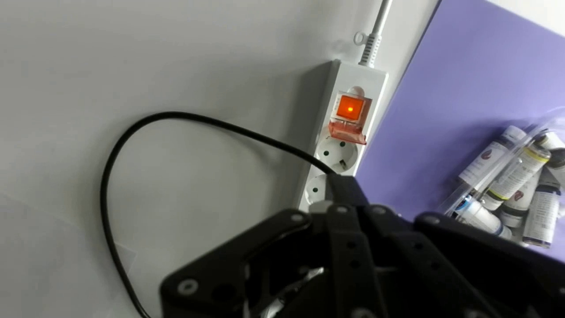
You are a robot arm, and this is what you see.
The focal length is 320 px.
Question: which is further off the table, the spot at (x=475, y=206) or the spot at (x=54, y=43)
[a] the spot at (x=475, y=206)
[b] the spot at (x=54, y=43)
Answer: a

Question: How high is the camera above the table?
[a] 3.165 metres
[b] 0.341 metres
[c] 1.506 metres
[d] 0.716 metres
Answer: b

